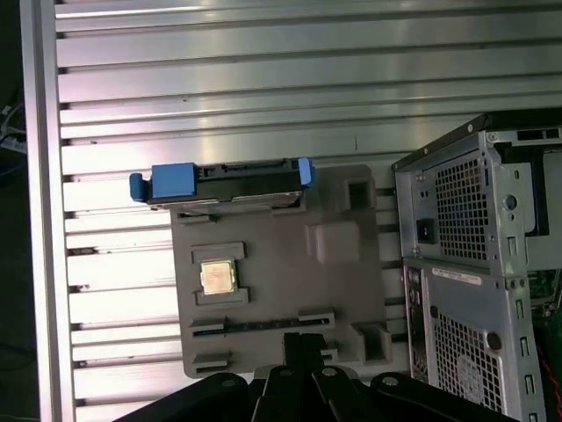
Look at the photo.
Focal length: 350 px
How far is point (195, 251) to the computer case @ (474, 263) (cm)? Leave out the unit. 25.3
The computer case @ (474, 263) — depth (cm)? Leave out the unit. 25.9
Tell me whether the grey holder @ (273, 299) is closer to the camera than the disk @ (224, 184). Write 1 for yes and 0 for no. 0
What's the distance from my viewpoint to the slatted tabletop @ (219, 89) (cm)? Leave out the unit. 38.2
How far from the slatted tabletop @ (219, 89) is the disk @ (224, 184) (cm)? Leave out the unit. 20.1
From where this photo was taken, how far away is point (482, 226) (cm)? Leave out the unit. 24.5
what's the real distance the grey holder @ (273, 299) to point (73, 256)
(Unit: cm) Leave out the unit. 22.0
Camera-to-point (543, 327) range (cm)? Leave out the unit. 36.1
